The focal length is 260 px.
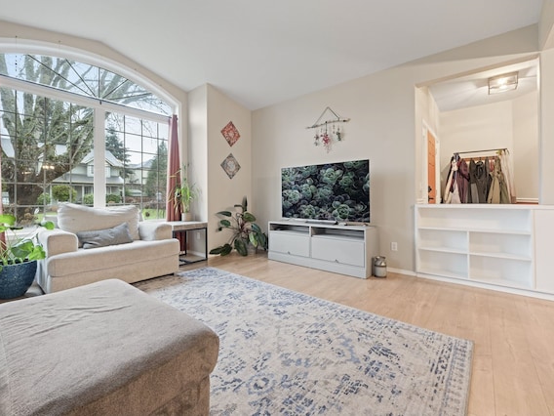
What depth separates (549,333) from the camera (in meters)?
1.98

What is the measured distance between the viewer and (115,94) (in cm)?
382

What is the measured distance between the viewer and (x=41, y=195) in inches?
125

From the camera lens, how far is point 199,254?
14.4 ft

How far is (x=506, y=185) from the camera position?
175 inches

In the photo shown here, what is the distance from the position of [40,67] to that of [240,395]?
429 centimetres

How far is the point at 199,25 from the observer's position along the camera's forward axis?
310cm

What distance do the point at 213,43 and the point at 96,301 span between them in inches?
130

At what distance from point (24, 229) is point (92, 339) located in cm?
305

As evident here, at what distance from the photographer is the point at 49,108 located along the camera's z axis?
3213 mm

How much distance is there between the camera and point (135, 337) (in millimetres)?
1046

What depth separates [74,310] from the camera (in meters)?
1.28

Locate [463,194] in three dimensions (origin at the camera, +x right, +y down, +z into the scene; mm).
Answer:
(3120, -222, 4571)

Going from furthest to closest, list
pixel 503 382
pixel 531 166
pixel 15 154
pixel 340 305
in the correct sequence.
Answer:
1. pixel 531 166
2. pixel 15 154
3. pixel 340 305
4. pixel 503 382

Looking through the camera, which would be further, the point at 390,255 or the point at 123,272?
the point at 390,255

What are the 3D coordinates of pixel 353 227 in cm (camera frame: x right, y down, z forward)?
(95, 24, 336)

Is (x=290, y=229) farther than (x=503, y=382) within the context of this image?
Yes

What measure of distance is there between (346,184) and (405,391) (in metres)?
2.49

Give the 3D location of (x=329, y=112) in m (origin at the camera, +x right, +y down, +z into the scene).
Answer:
(0.78, -1.44, 4.03)

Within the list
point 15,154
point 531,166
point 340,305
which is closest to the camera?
point 340,305

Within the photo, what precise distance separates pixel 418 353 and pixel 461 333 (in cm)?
52

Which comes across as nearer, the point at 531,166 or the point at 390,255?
the point at 390,255

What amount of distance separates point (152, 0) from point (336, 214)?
326 cm
